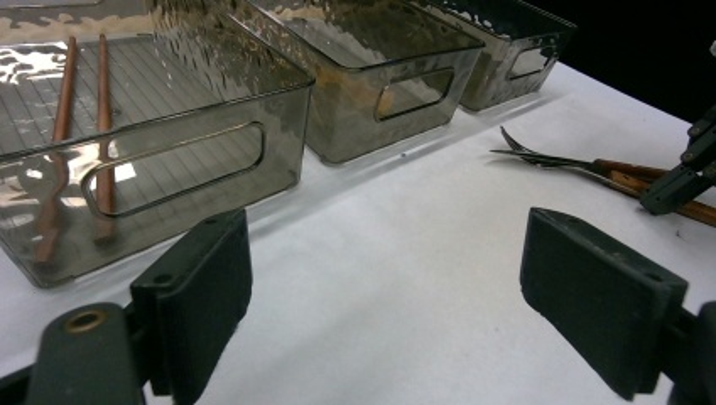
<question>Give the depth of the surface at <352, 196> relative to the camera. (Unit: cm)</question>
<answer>25.2 cm</answer>
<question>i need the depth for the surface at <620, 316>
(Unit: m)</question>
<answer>0.069 m</answer>
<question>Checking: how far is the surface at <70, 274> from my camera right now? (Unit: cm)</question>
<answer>16.9 cm</answer>
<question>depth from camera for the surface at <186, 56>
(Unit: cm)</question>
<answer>32.1 cm</answer>
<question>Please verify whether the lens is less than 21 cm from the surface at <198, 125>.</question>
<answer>Yes</answer>
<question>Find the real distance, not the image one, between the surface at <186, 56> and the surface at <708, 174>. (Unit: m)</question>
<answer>0.433 m</answer>
